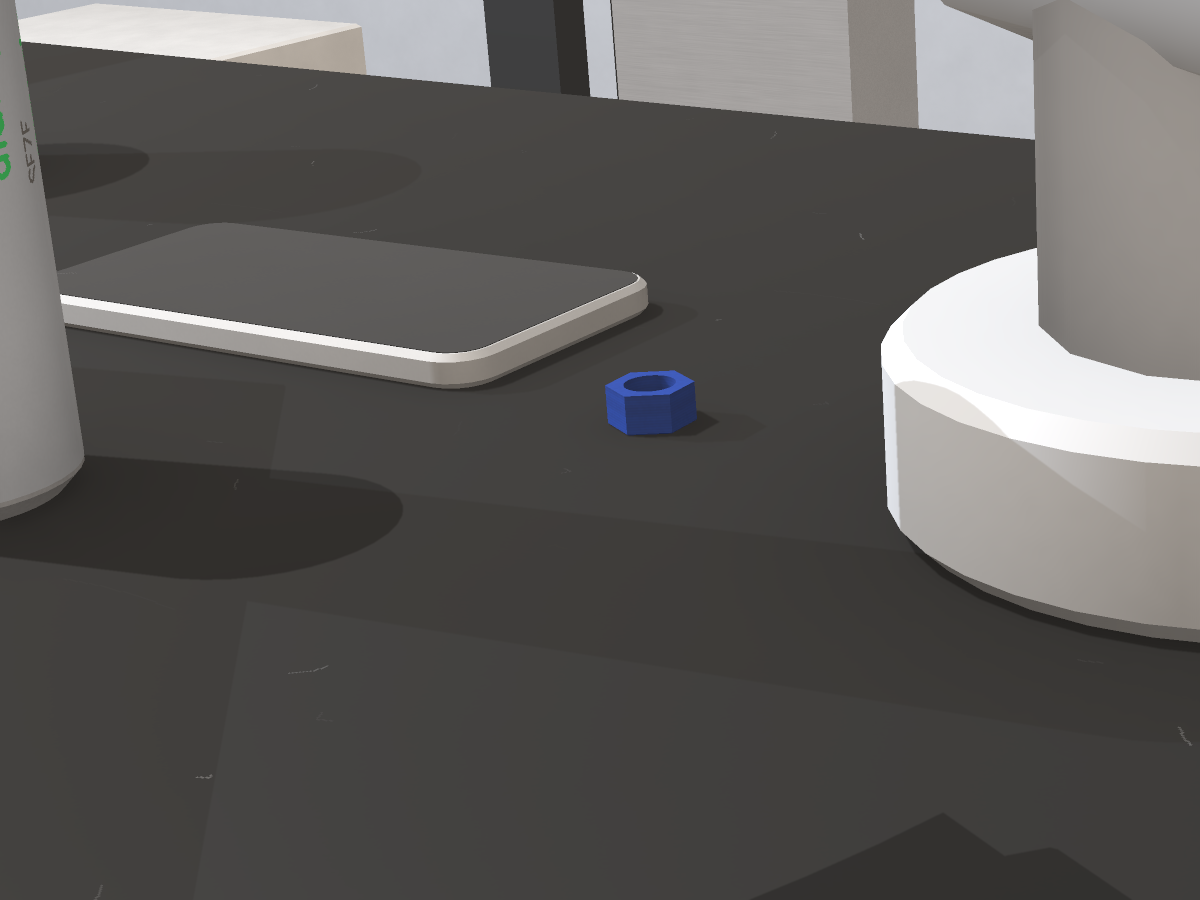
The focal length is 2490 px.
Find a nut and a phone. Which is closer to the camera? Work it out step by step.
Nut: at (651, 402), depth ~ 50.7 cm
Phone: at (347, 302), depth ~ 59.3 cm
Comparison: 50.7 < 59.3
Answer: nut
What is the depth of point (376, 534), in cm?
46.7
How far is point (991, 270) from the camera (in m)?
0.477
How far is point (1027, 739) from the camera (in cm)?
36.6
